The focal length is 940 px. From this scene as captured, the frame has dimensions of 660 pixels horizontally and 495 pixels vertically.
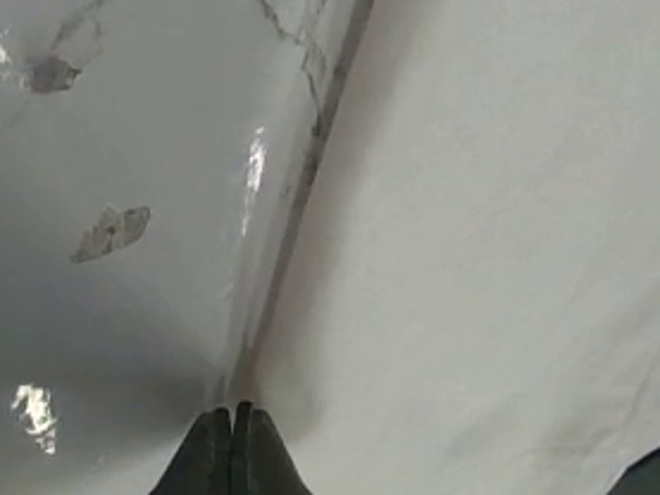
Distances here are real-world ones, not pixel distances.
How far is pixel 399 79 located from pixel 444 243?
37 mm

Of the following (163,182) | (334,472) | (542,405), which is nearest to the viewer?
(163,182)

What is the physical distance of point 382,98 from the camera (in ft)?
0.41

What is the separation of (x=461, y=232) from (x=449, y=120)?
25 mm

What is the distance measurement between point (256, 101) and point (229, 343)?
42 mm

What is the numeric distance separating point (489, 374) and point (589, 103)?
0.06 meters

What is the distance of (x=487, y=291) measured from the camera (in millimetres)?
172

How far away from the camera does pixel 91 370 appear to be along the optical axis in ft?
0.42

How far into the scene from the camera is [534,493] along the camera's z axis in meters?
0.25

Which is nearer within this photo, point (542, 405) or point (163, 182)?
point (163, 182)

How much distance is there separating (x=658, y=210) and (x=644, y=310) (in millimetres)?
33

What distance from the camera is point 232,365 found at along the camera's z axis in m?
0.15

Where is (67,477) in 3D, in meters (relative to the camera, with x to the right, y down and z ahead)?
(-0.040, 0.035, 0.138)

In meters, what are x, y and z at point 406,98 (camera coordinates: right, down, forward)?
(0.010, -0.020, 0.127)

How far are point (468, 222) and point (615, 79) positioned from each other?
0.106 feet

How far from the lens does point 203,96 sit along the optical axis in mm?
110

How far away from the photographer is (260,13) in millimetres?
108

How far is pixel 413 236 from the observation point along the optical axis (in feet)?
0.48

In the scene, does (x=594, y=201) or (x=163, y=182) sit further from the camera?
(x=594, y=201)

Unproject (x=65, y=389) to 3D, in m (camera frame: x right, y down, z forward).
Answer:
(-0.037, 0.020, 0.126)

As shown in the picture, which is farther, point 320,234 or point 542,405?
point 542,405

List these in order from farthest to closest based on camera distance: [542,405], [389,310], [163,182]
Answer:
[542,405] > [389,310] > [163,182]

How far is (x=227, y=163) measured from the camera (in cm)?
11.9
